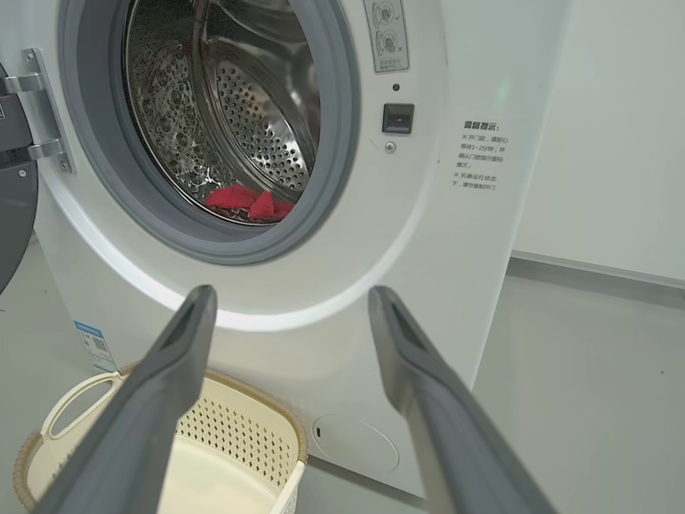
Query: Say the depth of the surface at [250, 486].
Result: ~453 mm
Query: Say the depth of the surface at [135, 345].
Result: ~495 mm
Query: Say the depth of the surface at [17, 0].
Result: ~336 mm
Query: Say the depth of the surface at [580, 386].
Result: ~676 mm
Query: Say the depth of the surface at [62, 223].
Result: ~437 mm
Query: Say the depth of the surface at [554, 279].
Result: ~982 mm
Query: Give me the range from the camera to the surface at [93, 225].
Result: ~443 mm
